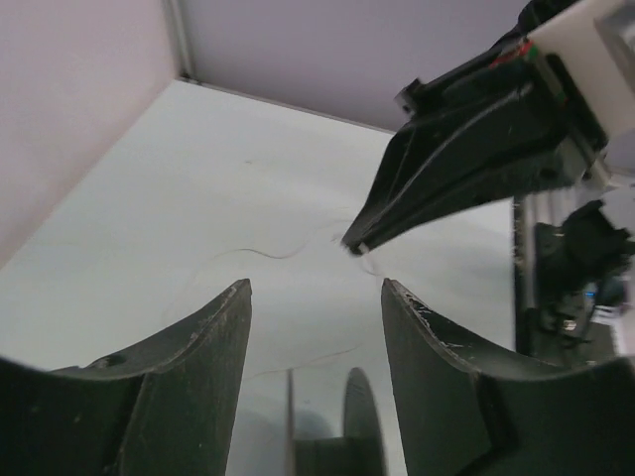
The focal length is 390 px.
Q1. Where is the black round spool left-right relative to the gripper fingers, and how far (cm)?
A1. right by 2.9

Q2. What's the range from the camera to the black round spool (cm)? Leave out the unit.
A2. 29.9

